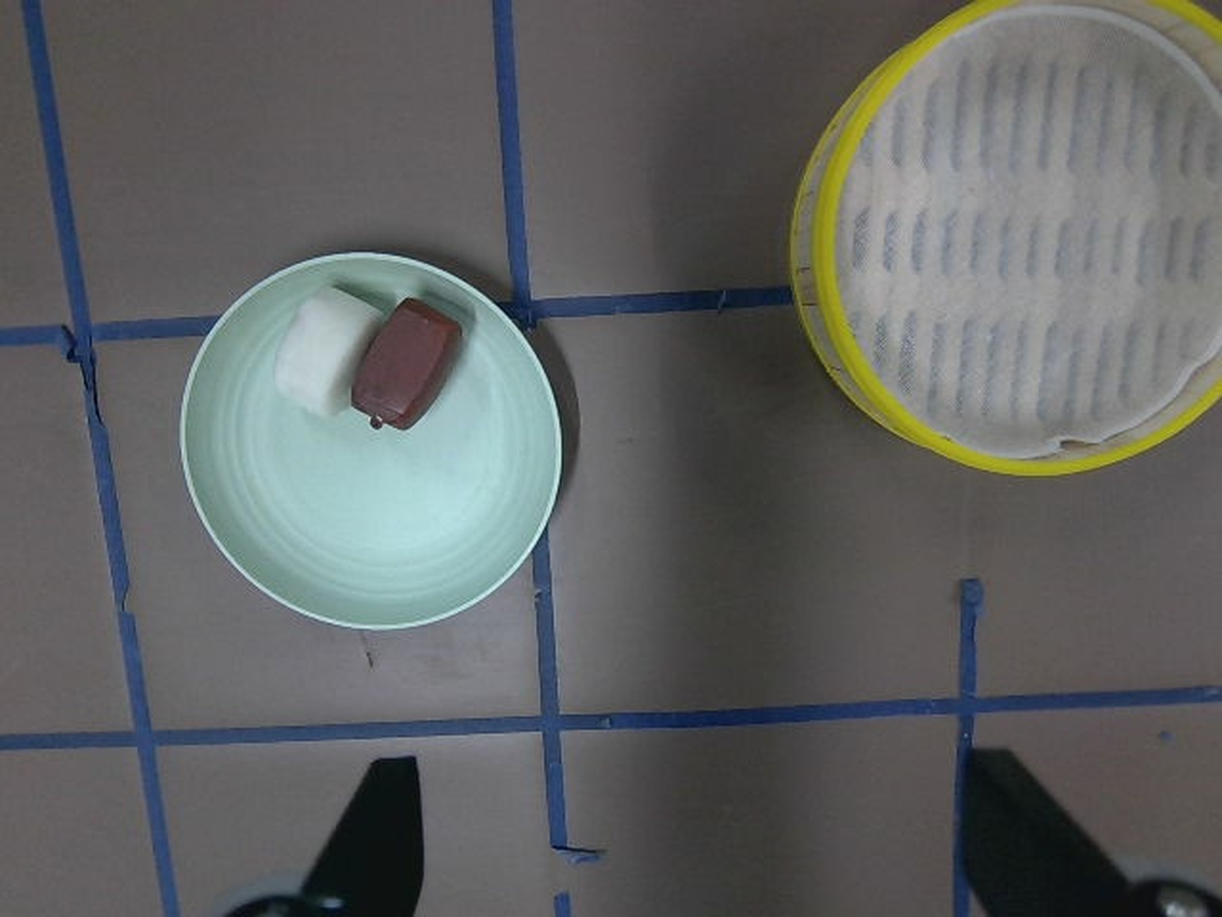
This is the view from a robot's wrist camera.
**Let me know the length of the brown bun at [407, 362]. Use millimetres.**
approx. 67 millimeters

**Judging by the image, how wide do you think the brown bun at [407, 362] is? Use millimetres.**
approx. 41 millimeters

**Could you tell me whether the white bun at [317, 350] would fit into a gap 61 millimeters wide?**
yep

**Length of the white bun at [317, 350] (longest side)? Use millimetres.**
approx. 62 millimeters

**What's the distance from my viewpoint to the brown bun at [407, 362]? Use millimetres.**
approx. 442 millimeters

